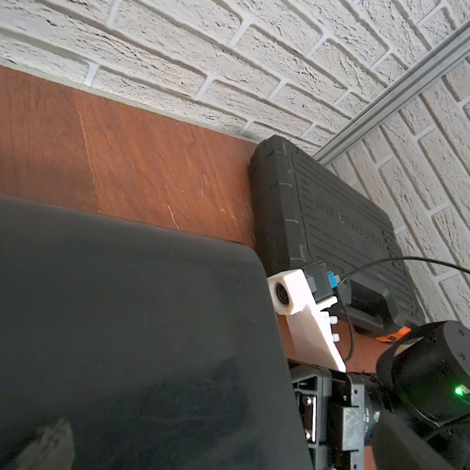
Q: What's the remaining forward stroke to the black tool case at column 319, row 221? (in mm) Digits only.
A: 397
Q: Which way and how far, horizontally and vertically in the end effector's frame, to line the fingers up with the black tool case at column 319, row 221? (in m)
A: right by 0.142, down by 0.112
